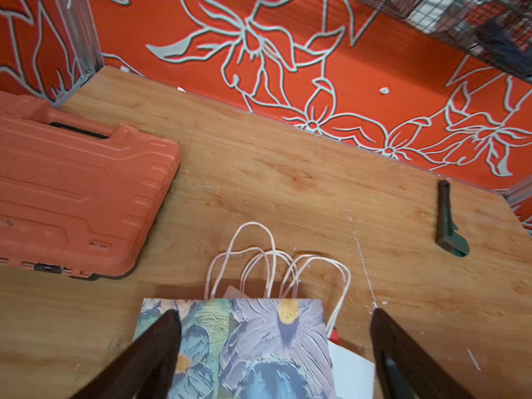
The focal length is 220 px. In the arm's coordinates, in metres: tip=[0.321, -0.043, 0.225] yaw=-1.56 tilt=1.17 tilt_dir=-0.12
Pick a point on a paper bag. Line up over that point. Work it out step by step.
Paper bag: at (237, 345)
Spot straight below the gripper: (220, 359)
Offset right in the image ≈ 0.017 m
Offset up in the image ≈ 0.012 m
Image right, in the arm's axes = (cos(yaw), sin(yaw)) = (cos(-1.56), sin(-1.56)) = (0.011, -1.000)
Image up, in the arm's axes = (-sin(yaw), cos(yaw)) = (1.000, 0.011)
Move = offset right × image right + offset up × image up = 0.017 × (0.011, -1.000) + 0.012 × (1.000, 0.011) = (0.012, -0.017) m
Goal = tip + move = (0.321, -0.043) + (0.012, -0.017) = (0.333, -0.060) m
Distance to move = √(0.012² + (-0.017)²) = 0.021 m
Lined up before moving (within 0.02 m)? 0.021 ≥ 0.02, so no
